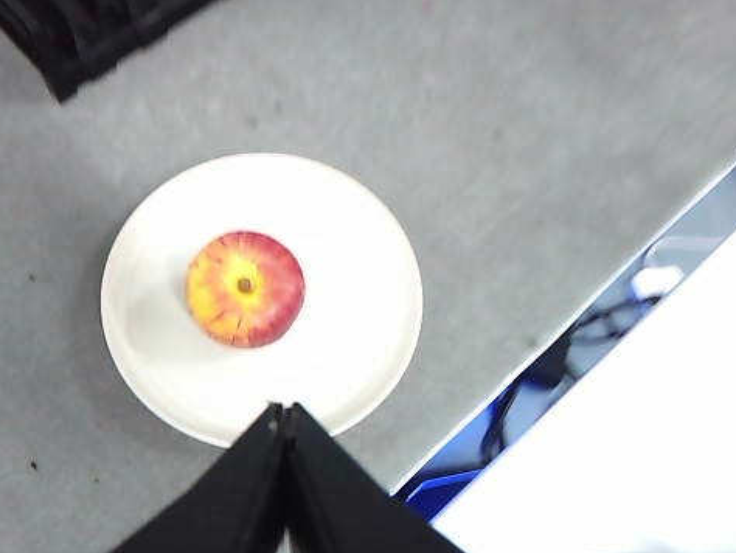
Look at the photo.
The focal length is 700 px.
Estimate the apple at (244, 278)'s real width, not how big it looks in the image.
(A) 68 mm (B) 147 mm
(A) 68 mm

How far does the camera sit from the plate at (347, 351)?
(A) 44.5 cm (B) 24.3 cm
(A) 44.5 cm

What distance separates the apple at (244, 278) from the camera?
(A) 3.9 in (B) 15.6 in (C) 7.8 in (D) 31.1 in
(B) 15.6 in

